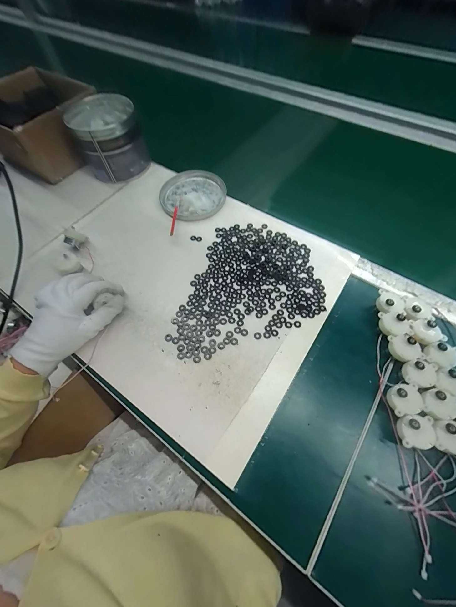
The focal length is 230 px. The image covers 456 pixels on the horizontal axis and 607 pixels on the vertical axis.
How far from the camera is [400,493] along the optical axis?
244 mm

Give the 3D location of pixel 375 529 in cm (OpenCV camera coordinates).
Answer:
(14.7, 22.6, 23.2)

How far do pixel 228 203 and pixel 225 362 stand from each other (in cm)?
30.3

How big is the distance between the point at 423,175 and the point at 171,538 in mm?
959

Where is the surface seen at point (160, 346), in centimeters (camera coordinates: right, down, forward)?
(-9.5, 6.0, 32.6)

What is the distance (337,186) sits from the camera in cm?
72.6

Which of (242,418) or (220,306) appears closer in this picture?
(242,418)

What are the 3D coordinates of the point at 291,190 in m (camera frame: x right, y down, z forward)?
(0.198, -0.350, 0.721)

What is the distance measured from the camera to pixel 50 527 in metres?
0.187

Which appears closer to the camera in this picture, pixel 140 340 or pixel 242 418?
pixel 242 418

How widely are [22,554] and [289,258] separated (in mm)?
423

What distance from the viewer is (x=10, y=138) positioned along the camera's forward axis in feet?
1.377

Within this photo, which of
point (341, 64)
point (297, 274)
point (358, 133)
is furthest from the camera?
point (341, 64)

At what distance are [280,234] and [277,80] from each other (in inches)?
22.20

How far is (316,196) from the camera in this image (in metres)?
0.750

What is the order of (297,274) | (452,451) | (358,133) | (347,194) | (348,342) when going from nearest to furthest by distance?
(452,451) → (348,342) → (297,274) → (358,133) → (347,194)

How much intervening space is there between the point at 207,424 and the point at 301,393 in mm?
123

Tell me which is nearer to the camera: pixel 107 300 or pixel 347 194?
pixel 107 300

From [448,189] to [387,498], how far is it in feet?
2.660

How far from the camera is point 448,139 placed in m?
0.551

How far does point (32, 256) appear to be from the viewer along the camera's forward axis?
1.290 ft

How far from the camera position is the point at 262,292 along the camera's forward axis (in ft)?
1.189

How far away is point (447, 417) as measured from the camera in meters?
0.253
